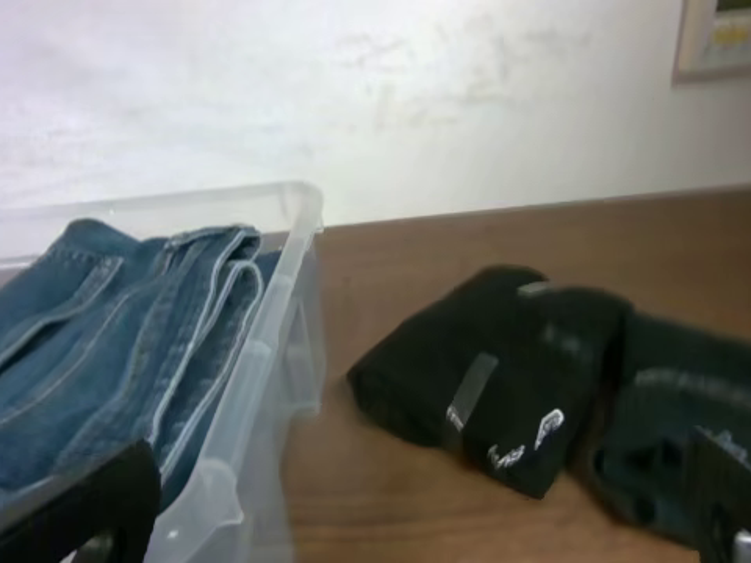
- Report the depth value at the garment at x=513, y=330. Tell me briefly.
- The garment at x=513, y=330 sits 32.5 cm from the camera.
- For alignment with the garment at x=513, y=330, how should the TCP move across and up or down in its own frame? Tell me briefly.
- Move the gripper 7.2 cm right and 9.3 cm down.
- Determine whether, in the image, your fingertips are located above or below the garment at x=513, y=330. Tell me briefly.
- The fingertips appear below the garment at x=513, y=330 in the image.
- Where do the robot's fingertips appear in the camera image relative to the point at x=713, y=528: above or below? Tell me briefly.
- In the camera image, the robot's fingertips are above the point at x=713, y=528.
